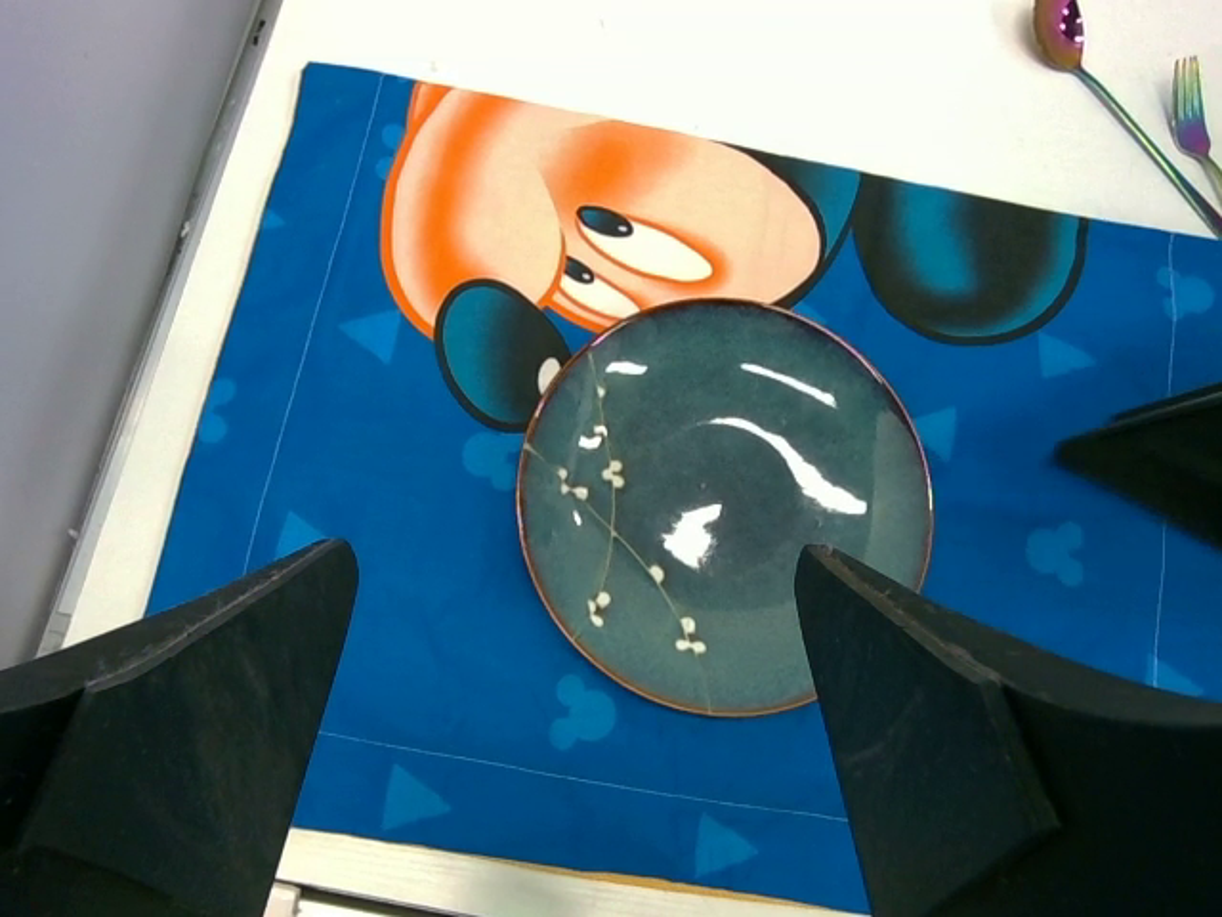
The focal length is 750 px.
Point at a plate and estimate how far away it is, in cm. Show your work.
Pixel: (726, 507)
Edge pixels: (576, 649), (860, 355)
Size in the image = √((860 − 576)² + (649 − 355)²) = 409 px
Actual size ≈ 21.4 cm
Depth = focal length × actual size / size in the image = 750 × 21.4 / 409 = 39.2 cm
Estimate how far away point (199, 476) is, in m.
0.39
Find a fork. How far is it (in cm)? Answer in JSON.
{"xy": [1192, 106], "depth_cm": 47.2}
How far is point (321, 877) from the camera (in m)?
0.35
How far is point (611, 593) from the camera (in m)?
0.38
